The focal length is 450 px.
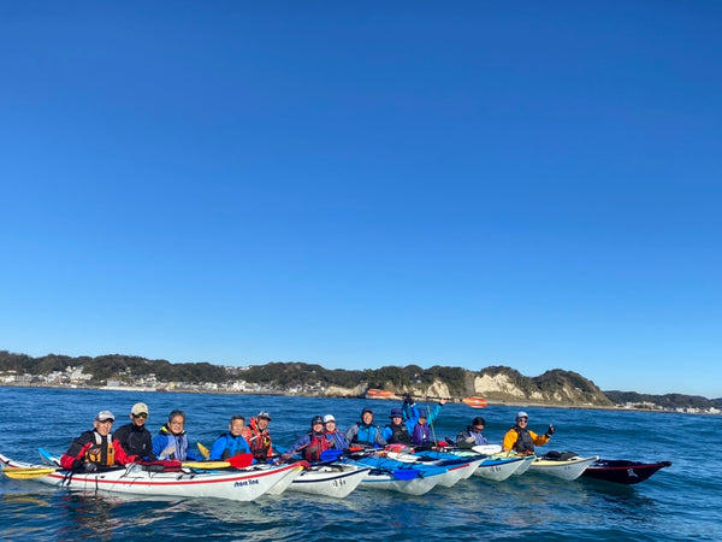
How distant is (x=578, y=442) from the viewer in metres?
30.7

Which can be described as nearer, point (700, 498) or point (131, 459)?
point (131, 459)

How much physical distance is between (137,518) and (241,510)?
83.7 inches

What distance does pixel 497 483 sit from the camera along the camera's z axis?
14.9 meters

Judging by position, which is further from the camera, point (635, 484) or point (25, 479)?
point (635, 484)

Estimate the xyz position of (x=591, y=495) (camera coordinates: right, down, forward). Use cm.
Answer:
(715, 697, 1411)

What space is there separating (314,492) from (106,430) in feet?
17.7

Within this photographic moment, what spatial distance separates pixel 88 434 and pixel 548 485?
45.1 feet

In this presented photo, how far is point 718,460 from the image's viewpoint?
2462 centimetres

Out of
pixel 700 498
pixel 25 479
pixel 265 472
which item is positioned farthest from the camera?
pixel 700 498

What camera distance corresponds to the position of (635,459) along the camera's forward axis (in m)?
22.8

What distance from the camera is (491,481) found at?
15.1m

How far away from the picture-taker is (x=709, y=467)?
21797mm

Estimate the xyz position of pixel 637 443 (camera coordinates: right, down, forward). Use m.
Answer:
(18.82, 11.77, 30.97)

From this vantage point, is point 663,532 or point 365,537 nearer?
point 365,537

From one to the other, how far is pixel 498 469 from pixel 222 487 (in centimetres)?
885

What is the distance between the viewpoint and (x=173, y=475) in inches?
430

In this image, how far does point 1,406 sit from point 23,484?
116 feet

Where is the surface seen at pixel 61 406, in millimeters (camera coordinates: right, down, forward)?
(-28167, 12751, 42812)

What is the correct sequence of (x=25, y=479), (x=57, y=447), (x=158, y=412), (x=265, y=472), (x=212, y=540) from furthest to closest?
(x=158, y=412) > (x=57, y=447) > (x=25, y=479) > (x=265, y=472) > (x=212, y=540)

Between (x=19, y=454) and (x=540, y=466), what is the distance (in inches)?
779

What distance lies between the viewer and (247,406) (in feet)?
206

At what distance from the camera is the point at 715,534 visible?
11164 millimetres
